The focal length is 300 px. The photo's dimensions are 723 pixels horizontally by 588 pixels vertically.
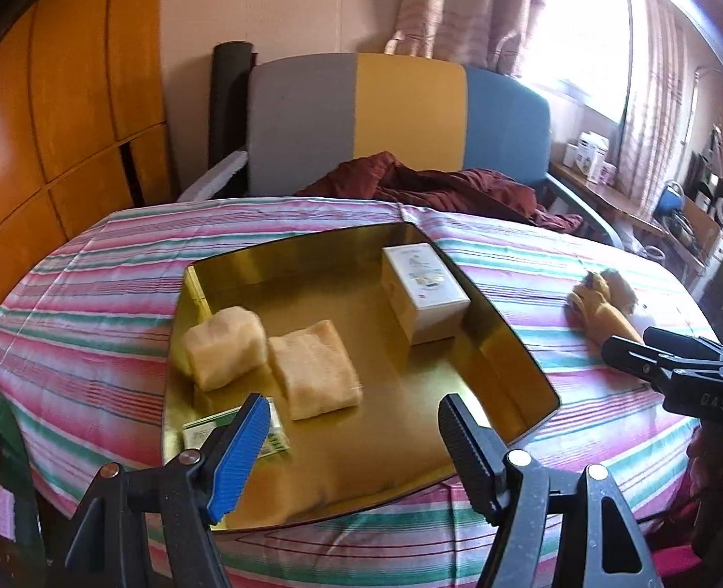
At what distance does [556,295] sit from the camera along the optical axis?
14.38 inches

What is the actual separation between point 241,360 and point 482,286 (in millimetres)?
292

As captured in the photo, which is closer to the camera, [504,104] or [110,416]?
[110,416]

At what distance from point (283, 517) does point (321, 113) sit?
1044 millimetres

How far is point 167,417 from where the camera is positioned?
160 mm

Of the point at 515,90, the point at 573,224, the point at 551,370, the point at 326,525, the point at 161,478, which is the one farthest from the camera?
the point at 515,90

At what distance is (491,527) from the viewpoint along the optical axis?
0.497ft

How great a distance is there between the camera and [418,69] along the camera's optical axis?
2.608 ft

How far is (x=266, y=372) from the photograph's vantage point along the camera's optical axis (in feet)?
0.817

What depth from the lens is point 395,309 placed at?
0.310 meters

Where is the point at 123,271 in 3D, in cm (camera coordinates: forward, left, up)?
(37.2, 38.5, 4.6)

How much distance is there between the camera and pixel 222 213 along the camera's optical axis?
495 millimetres

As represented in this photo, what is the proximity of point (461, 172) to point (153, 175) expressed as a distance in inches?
46.35

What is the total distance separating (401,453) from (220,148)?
1.168m

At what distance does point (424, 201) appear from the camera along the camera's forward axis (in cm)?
58.3

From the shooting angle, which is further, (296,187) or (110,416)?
(296,187)

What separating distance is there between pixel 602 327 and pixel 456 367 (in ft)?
0.717

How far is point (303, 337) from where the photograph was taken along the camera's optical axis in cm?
23.7

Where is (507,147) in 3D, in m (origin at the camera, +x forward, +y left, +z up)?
(0.899, -0.529, 0.543)

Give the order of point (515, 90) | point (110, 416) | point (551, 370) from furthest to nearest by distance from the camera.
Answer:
point (515, 90) > point (551, 370) > point (110, 416)

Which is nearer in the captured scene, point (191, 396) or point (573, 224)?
point (191, 396)

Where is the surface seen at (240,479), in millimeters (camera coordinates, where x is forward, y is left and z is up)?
(74, 38, -57)

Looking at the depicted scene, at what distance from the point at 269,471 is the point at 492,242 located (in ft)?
1.480
